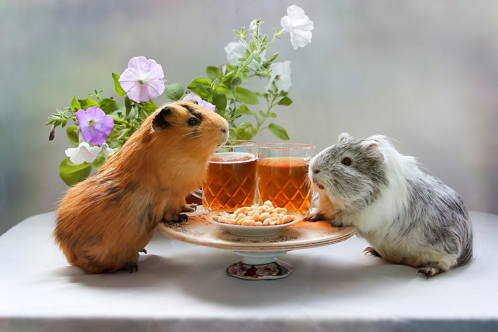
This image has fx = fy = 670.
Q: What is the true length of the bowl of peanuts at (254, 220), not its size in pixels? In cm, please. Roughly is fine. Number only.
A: 11
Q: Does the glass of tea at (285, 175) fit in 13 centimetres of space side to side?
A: Yes.
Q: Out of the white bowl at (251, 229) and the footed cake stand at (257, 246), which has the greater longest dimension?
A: footed cake stand
